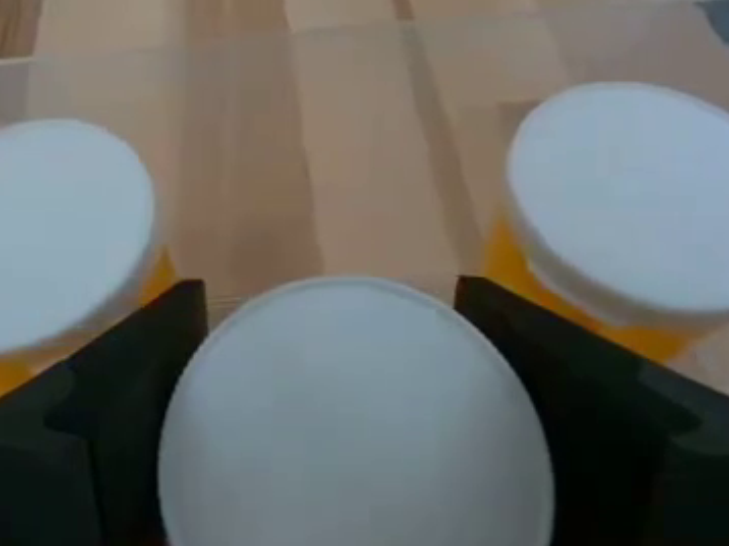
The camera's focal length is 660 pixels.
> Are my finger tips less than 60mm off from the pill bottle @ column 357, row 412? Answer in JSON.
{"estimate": true}
